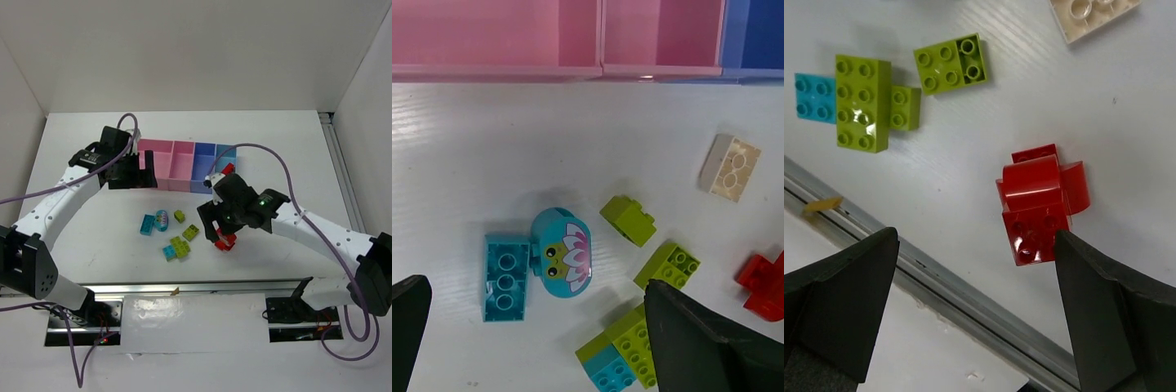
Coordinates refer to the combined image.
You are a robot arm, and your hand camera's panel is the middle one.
(1) How far is the beige brick at (730, 167) to the teal brick at (505, 279) (cm)? Format: JSON
Solution: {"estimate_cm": 19.8}
(2) Give me the depth of the teal brick at (505, 279). Give it in cm. Format: JSON
Solution: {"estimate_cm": 29.4}
(3) open gripper how much for the beige brick at (730, 167) (cm)? Format: JSON
Solution: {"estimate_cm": 3.6}
(4) What's the depth to the beige brick at (730, 167) (cm)? Format: JSON
Solution: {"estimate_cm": 31.0}
